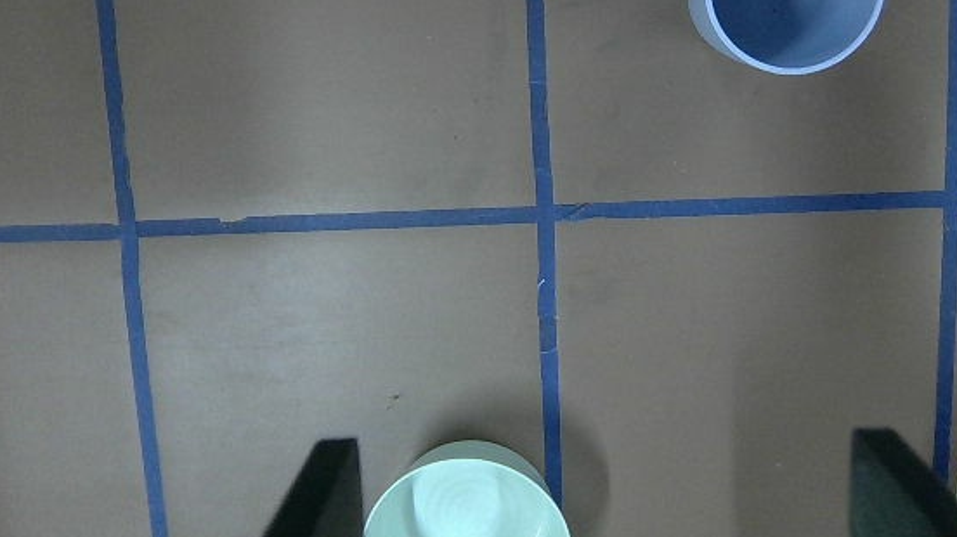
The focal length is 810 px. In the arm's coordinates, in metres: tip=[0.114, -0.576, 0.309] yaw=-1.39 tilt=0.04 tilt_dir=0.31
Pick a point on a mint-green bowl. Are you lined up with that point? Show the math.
Mint-green bowl: at (470, 515)
Going straight down, the gripper lands at: (566, 220)
Error right in the picture ≈ -0.062 m
Error up in the picture ≈ -0.183 m
Picture right, in the arm's axes = (cos(yaw), sin(yaw)) = (cos(-1.39), sin(-1.39)) = (0.180, -0.984)
Picture up, in the arm's axes = (-sin(yaw), cos(yaw)) = (0.984, 0.180)
Move = error right × picture right + error up × picture up = -0.062 × (0.180, -0.984) + (-0.183) × (0.984, 0.180) = (-0.191, 0.028) m
Goal = tip + move = (0.114, -0.576) + (-0.191, 0.028) = (-0.077, -0.548) m
Length of the move = √((-0.191)² + 0.028²) = 0.193 m
Lined up (within 0.02 m)? 0.193 ≥ 0.02, so no
